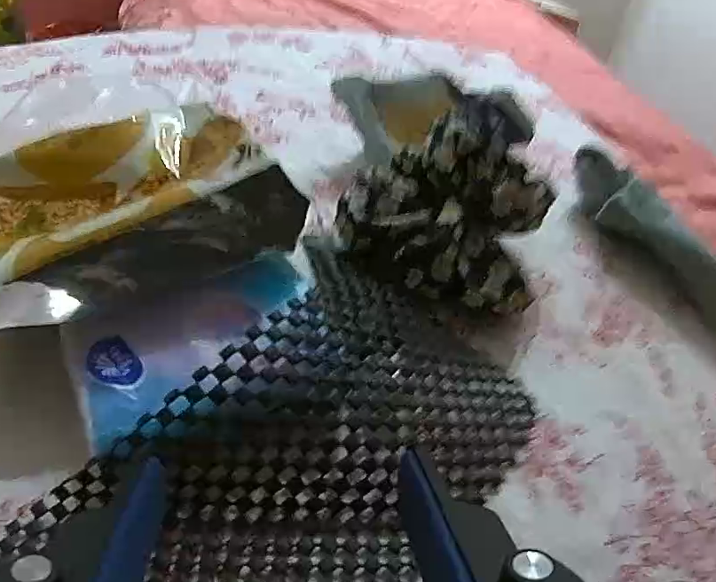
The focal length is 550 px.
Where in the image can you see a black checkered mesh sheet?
(332,428)

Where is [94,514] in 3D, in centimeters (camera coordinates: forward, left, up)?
(8.1, 4.5, -3.8)

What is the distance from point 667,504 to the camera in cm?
15.5

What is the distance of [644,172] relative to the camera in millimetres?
952

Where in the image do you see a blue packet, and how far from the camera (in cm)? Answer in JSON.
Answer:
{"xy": [163, 357], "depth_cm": 13.2}

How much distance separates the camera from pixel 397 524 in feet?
0.431

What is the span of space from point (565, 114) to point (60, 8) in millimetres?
1865

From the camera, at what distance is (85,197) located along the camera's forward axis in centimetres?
16.1

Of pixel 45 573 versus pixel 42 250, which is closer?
pixel 45 573

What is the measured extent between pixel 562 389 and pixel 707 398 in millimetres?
80

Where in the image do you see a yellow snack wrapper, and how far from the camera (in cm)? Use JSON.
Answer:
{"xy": [119, 207], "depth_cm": 14.2}

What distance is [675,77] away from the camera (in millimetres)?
2433

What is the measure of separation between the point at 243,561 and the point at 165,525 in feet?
0.068

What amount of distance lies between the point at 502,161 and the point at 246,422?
0.123 m

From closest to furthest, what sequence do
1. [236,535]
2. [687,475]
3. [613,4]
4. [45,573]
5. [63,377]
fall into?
[45,573]
[236,535]
[63,377]
[687,475]
[613,4]

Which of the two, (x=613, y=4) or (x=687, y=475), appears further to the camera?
(x=613, y=4)

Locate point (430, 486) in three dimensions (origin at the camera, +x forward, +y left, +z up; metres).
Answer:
(0.099, -0.015, -0.037)

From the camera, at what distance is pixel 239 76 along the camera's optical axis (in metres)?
0.306

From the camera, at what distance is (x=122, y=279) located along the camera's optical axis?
135 millimetres

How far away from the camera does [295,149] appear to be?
0.253 m
